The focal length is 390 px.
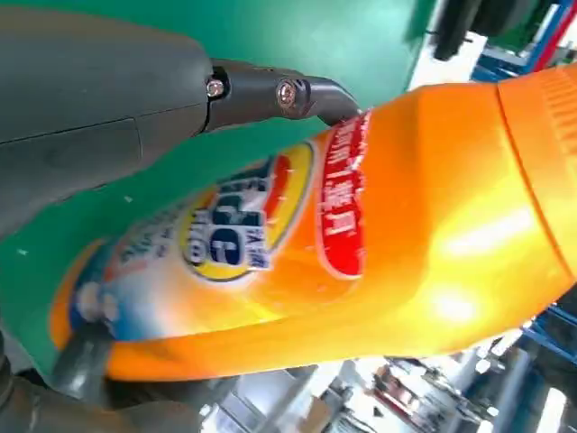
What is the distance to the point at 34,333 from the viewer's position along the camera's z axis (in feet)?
1.038

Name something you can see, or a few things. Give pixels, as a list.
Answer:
- labelled bottle [410,234]

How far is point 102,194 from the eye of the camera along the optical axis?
318mm

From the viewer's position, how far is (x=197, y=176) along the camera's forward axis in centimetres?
41.6

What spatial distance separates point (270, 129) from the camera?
1.623 feet
